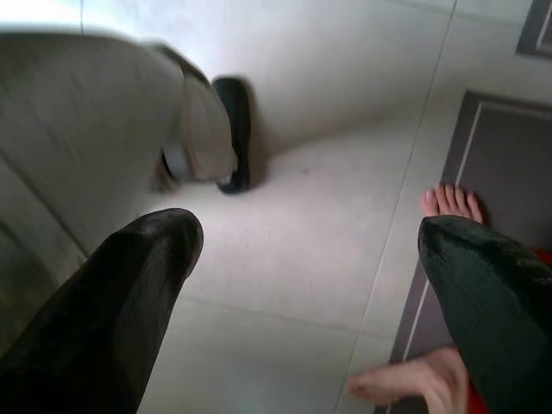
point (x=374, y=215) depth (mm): 619
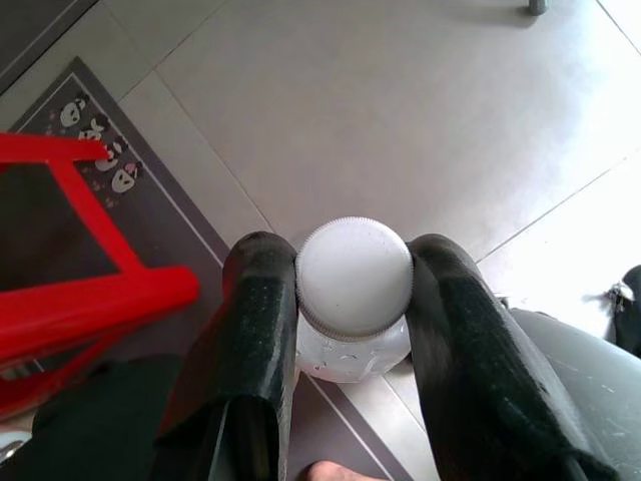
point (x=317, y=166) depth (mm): 656
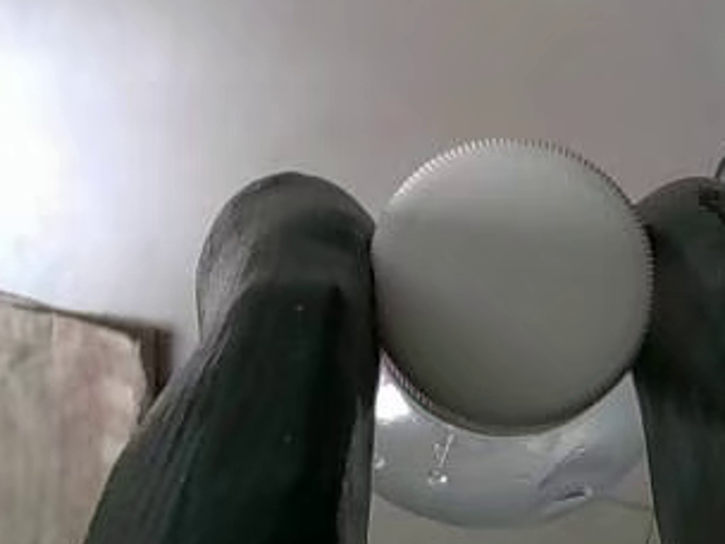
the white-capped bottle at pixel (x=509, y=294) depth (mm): 87
